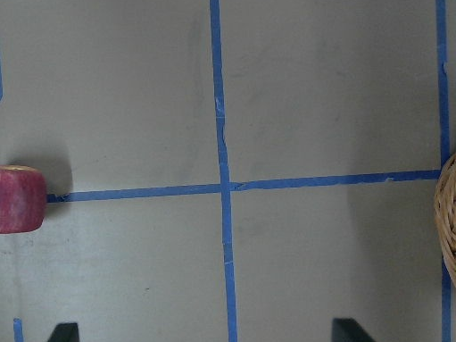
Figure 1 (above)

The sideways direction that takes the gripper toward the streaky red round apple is left.
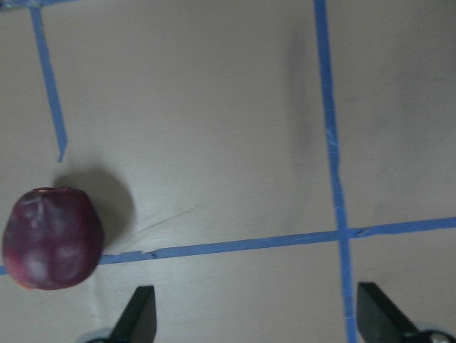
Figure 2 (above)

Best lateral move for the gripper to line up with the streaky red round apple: left.
